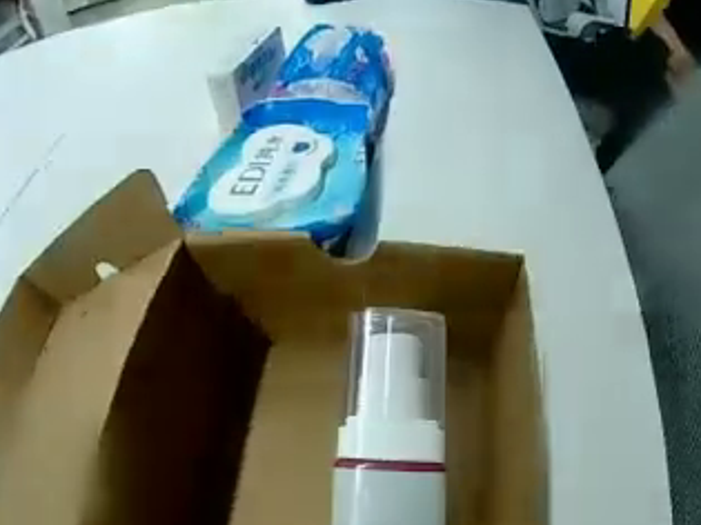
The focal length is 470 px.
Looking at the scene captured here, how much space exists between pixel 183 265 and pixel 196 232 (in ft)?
0.054

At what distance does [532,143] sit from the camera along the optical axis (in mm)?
395

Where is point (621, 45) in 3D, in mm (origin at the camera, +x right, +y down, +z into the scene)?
(691, -600, 992)

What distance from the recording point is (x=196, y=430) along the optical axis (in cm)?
20.8

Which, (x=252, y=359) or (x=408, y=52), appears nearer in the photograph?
(x=252, y=359)

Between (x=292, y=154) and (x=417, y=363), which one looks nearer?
(x=417, y=363)

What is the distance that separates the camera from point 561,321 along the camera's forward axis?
272 mm

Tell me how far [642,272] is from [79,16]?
4.666 m

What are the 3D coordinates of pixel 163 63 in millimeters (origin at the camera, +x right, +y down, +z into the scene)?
(-254, -274, 560)

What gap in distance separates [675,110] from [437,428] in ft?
1.174

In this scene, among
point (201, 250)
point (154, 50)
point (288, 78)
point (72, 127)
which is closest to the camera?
point (201, 250)

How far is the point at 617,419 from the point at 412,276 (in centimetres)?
15.1

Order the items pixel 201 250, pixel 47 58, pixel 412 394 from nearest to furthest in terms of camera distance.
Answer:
pixel 412 394 → pixel 201 250 → pixel 47 58

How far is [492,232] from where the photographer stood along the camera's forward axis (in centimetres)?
32.3

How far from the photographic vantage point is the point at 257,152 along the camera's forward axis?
0.332m

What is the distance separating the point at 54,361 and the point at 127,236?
9.0cm

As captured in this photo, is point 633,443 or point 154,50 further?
point 154,50

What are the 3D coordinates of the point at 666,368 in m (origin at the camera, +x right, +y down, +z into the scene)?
(0.227, 0.070, 0.276)

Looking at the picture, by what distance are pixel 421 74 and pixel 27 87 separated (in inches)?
24.90

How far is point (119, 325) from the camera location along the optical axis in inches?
7.55

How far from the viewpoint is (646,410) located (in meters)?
0.228

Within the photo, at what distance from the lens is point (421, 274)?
8.03 inches

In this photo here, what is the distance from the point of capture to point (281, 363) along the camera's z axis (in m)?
0.261
